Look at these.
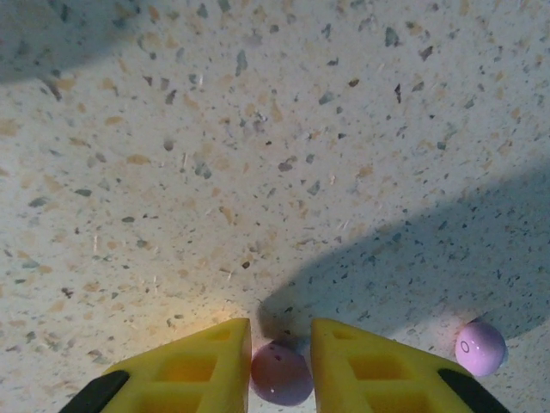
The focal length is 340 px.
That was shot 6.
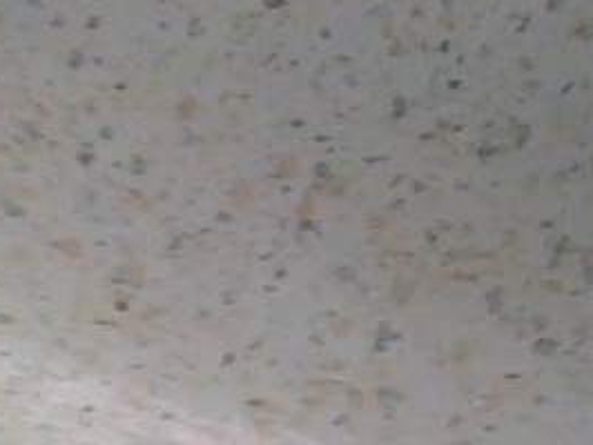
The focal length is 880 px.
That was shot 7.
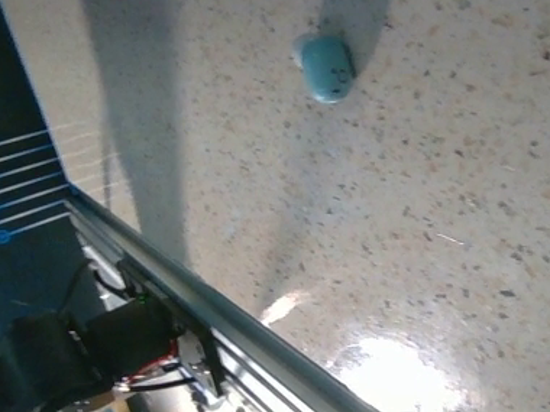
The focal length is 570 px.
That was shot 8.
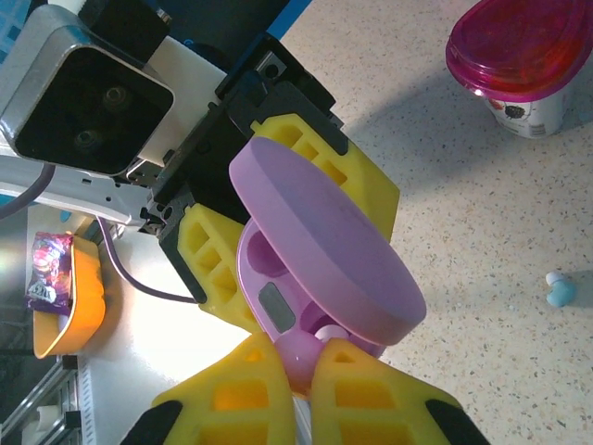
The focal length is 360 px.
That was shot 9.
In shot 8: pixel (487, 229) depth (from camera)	0.163 metres
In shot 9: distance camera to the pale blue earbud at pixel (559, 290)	0.273 metres
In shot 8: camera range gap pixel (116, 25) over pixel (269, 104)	0.123 metres
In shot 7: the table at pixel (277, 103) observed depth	0.145 metres
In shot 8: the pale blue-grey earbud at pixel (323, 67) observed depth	0.187 metres
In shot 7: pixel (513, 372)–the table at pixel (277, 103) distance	0.058 metres
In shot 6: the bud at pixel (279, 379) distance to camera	0.090 metres
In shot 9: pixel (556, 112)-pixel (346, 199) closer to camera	pixel (346, 199)
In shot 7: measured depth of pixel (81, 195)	0.156 metres
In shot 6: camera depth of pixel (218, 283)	0.085 metres
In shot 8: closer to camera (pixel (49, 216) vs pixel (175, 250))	pixel (175, 250)
